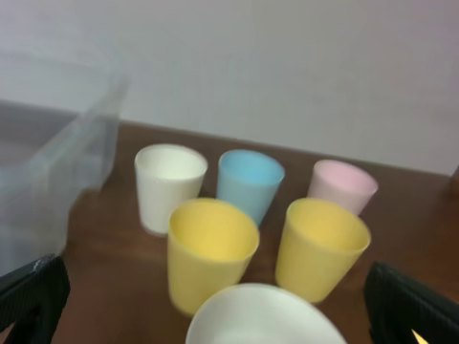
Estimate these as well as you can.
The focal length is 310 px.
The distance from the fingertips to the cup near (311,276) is 216 mm.
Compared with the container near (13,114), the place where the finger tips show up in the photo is lower.
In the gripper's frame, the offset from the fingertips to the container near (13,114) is 262 mm to the left, 29 mm down and 326 mm forward.
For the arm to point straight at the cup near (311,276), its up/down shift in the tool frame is 133 mm down.
